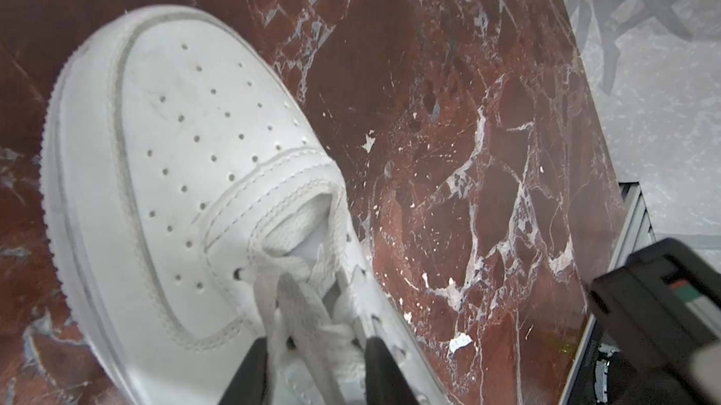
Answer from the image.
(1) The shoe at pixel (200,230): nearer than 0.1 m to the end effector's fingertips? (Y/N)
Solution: Y
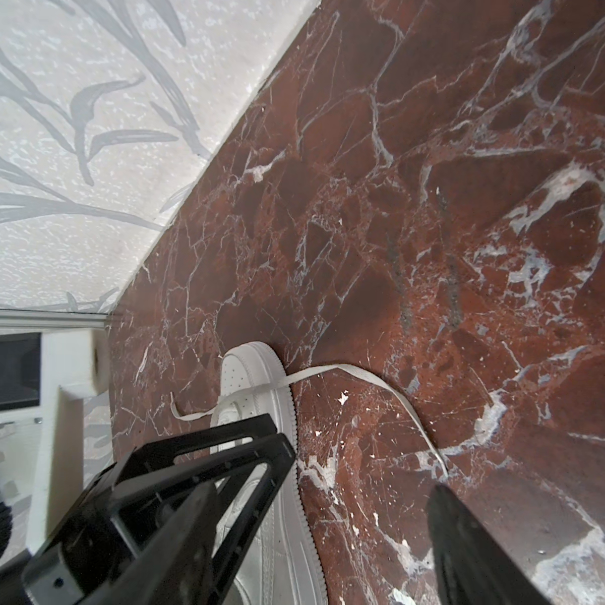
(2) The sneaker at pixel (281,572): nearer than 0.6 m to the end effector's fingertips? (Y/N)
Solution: Y
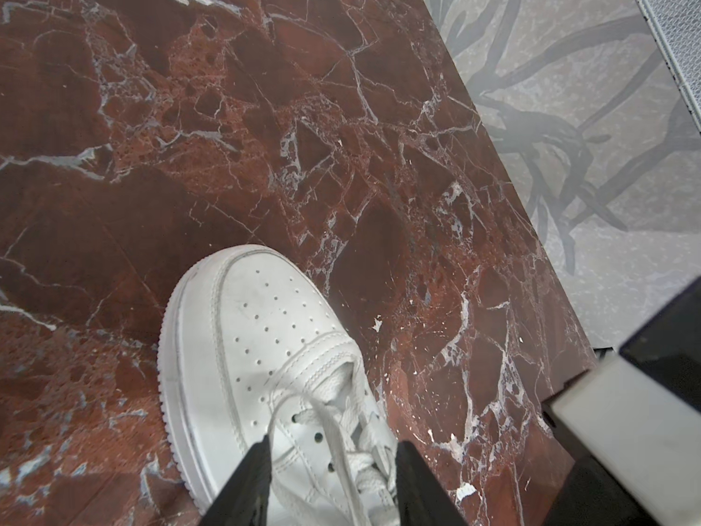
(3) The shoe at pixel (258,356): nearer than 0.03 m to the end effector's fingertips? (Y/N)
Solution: N
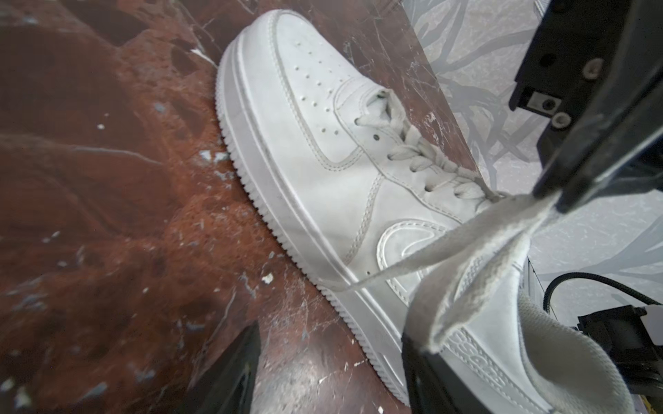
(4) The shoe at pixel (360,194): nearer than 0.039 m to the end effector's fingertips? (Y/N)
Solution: N
